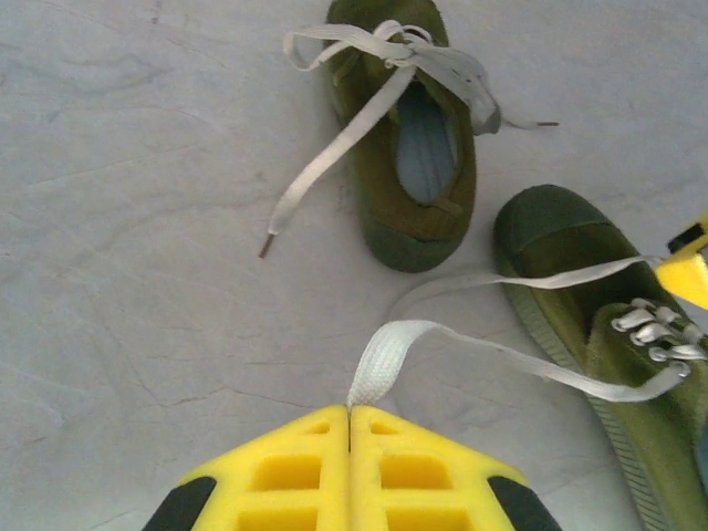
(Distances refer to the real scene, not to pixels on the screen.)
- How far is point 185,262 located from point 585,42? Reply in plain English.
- Measured in 3D, the distance from point 185,262 to point 585,42 is 0.441 m.
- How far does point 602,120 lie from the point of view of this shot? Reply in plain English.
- The distance from the camera to point 602,120 comes out to 0.396 m.
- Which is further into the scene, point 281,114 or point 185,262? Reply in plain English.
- Depth comparison of point 281,114 and point 185,262: the farther is point 281,114.
